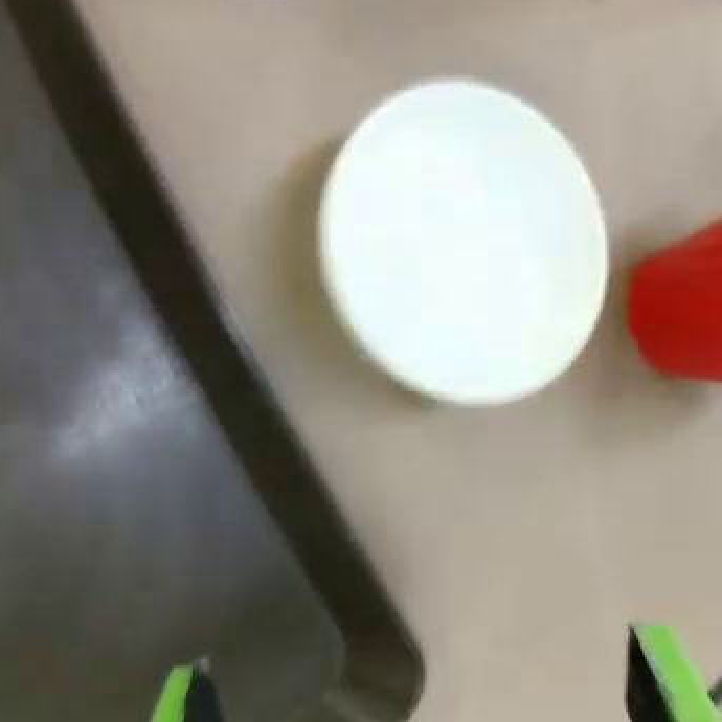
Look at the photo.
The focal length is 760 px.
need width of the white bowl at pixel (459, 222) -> 0.112 metres
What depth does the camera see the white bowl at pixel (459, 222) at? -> 0.283 metres
